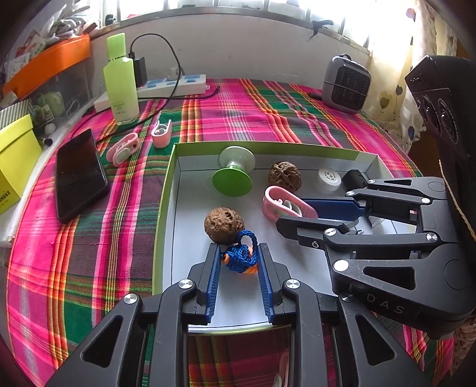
> Hey, how wide's the walnut at (223, 222) (inches)?
1.0 inches
> Find the depth of the black phone at (81, 183). Give it in inches.
5.9 inches
> If I'm looking through this camera, how far away is the green-rimmed white box at (189, 194) (inches)?
6.4 inches
> Compute the depth of the white cap at (327, 178) in camera coordinates. Give it in inches.
6.5 inches
